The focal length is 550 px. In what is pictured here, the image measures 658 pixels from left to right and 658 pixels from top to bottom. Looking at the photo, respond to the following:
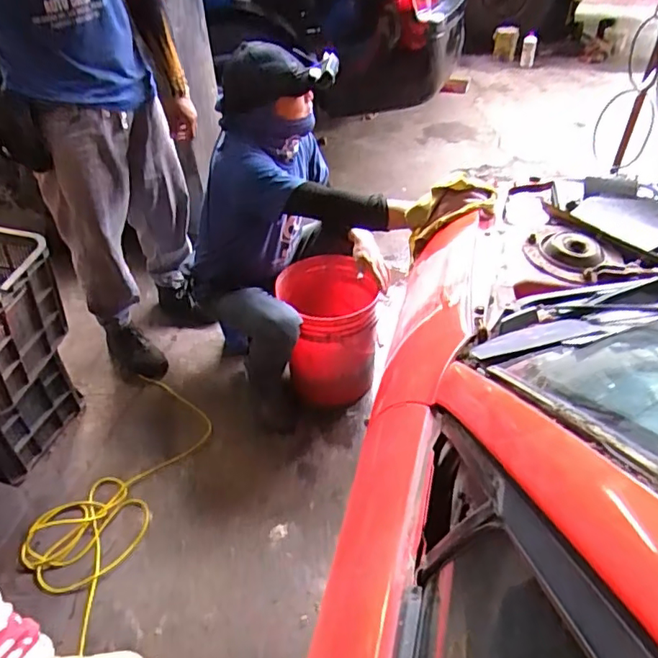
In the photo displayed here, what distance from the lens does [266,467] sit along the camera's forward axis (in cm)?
164.0

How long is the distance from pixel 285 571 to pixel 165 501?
454 mm

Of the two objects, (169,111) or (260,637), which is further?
(169,111)

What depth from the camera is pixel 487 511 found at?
384 millimetres

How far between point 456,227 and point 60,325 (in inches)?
46.59

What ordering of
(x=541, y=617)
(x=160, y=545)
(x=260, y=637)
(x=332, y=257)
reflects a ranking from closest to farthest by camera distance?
(x=541, y=617)
(x=260, y=637)
(x=160, y=545)
(x=332, y=257)

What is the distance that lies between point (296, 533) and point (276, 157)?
994 mm

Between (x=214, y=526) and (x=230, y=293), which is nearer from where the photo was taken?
(x=214, y=526)

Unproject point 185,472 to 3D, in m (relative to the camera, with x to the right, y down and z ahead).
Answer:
(-0.436, 0.436, 1.674)

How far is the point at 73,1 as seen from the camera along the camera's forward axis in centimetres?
136.1

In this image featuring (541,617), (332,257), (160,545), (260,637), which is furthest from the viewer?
(332,257)

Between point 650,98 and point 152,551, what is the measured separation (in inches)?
91.37

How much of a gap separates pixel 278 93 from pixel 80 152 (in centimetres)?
59.8

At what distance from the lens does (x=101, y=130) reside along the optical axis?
1434 millimetres

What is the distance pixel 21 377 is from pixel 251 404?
0.648 meters

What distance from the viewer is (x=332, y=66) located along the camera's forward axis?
53.65 inches

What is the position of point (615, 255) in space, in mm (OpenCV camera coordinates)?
(503, -129, 966)

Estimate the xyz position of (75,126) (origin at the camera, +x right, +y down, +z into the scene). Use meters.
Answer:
(-0.676, -0.541, 1.473)

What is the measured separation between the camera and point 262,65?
134.2 centimetres

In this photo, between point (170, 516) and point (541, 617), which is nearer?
point (541, 617)

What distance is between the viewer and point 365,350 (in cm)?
161.2

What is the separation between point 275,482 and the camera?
158.6cm

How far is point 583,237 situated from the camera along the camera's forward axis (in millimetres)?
976
